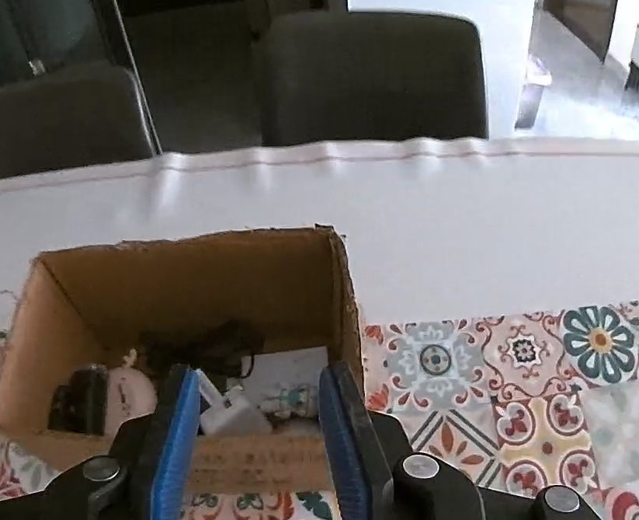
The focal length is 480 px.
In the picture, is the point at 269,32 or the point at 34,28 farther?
the point at 34,28

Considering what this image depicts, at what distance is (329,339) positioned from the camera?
0.431m

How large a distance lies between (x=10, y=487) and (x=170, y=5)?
3369 mm

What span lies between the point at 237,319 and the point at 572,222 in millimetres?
424

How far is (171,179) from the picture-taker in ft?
2.055

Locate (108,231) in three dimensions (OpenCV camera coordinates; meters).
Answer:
(-0.268, -0.037, 0.567)

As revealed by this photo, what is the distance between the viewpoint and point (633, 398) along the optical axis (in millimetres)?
386

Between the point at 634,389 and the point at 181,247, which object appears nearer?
the point at 181,247

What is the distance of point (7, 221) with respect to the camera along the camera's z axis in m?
0.597

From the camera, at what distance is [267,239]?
33.5 cm

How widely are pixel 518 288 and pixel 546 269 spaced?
0.050 meters

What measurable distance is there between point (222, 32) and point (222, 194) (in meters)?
2.539

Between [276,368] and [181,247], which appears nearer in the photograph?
[181,247]

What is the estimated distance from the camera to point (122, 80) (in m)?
0.644

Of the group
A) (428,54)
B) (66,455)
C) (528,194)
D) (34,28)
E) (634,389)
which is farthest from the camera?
(34,28)

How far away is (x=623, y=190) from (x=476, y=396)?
0.402 m

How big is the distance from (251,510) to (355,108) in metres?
0.640

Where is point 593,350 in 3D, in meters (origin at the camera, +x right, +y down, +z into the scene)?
(0.282, 0.091, 0.425)

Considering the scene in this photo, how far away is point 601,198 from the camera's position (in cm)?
56.9

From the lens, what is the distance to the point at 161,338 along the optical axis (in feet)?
1.387

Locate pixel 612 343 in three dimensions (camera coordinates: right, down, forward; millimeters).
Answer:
(310, 85, 428)

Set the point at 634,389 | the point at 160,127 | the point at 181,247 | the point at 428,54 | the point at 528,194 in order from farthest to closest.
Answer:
the point at 160,127
the point at 428,54
the point at 528,194
the point at 634,389
the point at 181,247

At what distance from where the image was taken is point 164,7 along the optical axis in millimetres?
2944
